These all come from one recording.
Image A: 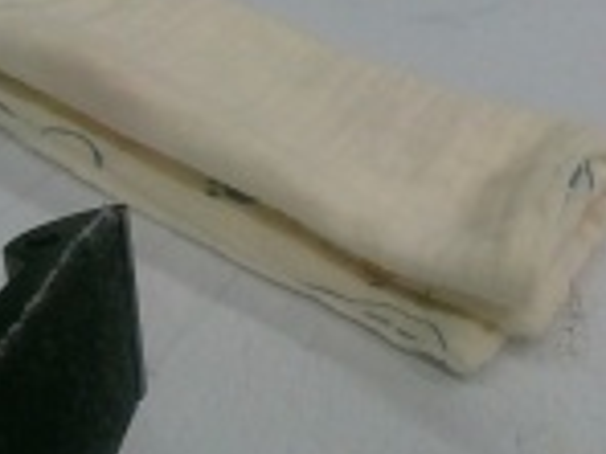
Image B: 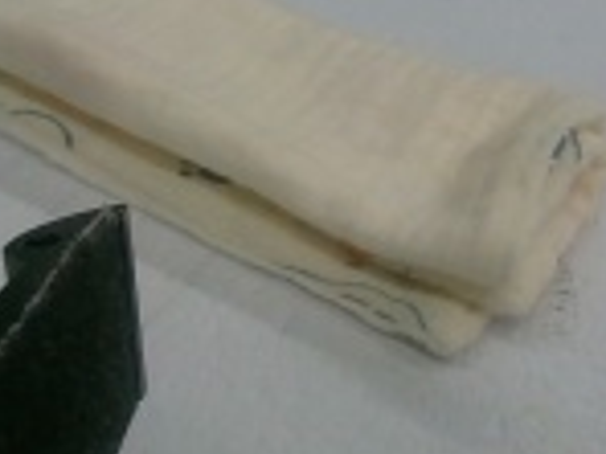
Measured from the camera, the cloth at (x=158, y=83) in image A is 21.7 cm away.
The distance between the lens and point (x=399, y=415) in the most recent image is 17.1 cm.
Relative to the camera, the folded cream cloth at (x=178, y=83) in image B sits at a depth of 20.5 cm.
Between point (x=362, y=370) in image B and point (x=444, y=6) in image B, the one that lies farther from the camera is point (x=444, y=6) in image B.
